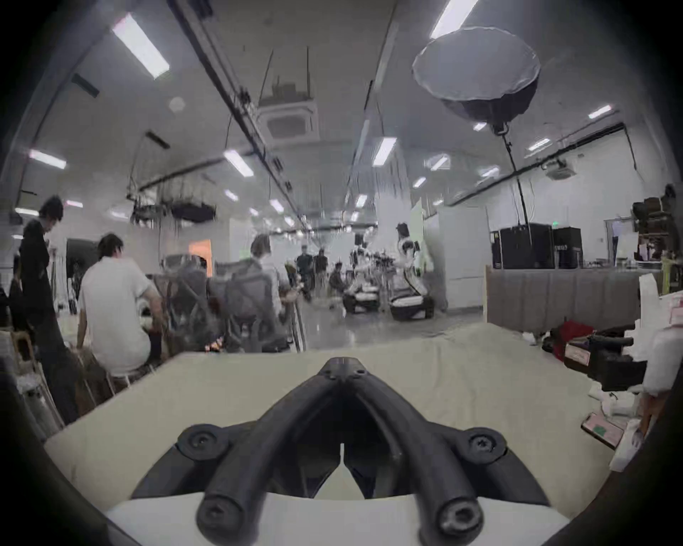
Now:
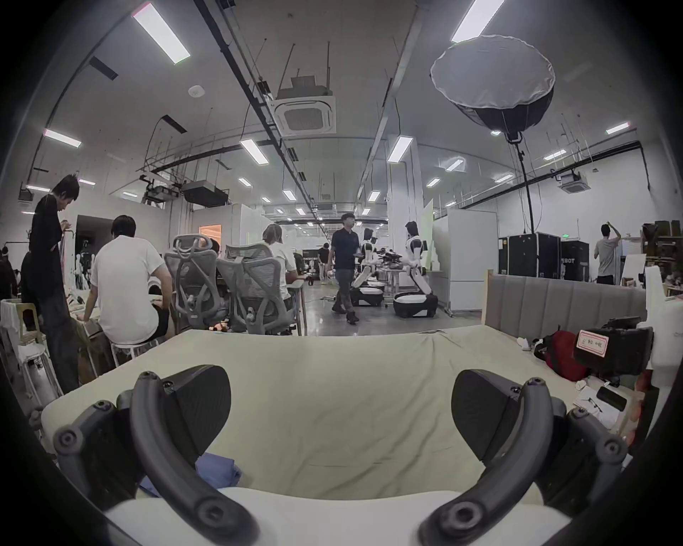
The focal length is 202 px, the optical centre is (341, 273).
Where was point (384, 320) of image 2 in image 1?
[382, 325]
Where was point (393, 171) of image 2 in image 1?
[379, 174]
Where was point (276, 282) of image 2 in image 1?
[269, 298]
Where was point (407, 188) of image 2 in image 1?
[394, 190]
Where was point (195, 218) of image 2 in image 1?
[184, 234]
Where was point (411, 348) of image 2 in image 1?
[416, 355]
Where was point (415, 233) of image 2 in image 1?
[406, 234]
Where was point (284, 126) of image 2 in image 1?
[267, 135]
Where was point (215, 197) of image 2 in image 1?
[202, 212]
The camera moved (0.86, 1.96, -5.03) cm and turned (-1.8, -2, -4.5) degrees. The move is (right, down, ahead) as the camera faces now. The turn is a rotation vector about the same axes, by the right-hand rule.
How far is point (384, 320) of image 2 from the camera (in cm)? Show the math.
In image 1: (382, 325)
Lens distortion: small
Corrected for the turn = (382, 325) rotated by (1.8, 2, 4.5) degrees = (385, 322)
Parallax in y = 322 - 320 = 2 px, too small to triangulate
Depth by eye ≈ 303.5 cm
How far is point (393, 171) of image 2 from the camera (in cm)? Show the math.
In image 1: (379, 174)
Lens distortion: too large to triangulate
Depth by eye ≈ 590.3 cm
